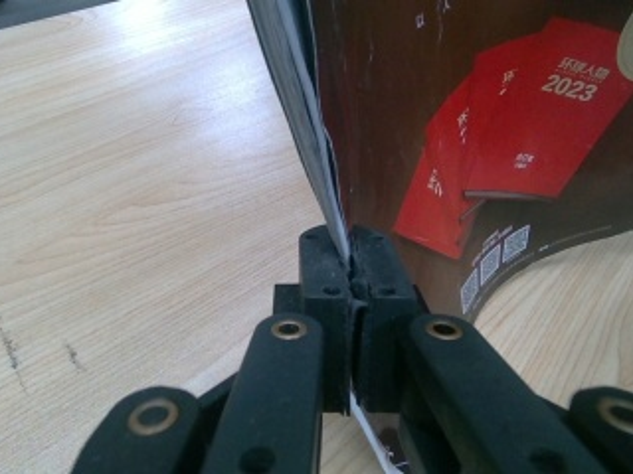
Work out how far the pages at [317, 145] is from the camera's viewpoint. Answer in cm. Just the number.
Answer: 8.5
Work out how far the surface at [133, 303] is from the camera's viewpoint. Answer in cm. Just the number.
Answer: 20.2
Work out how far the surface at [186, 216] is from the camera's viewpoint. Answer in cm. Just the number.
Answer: 23.7
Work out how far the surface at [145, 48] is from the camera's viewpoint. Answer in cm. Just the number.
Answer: 33.8
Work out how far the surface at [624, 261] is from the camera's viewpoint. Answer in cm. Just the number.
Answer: 24.9
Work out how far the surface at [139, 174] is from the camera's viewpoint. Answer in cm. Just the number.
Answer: 25.2
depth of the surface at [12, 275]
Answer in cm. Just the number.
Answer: 20.2
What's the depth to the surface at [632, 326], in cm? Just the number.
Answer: 22.3
